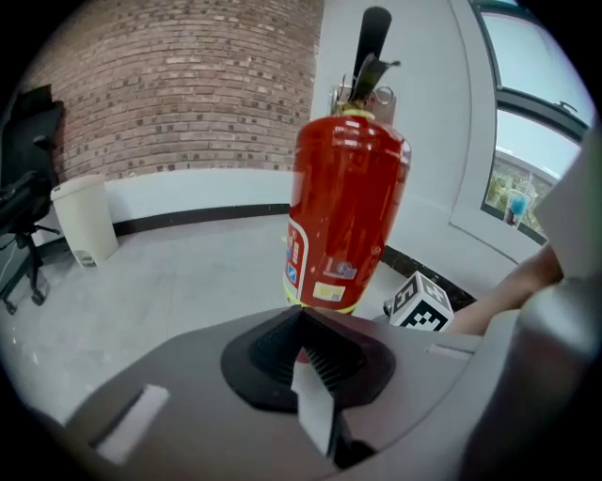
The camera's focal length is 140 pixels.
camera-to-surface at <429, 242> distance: 0.463 m
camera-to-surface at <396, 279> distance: 0.544 m
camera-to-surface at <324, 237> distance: 0.130 m
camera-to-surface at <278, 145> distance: 0.936 m
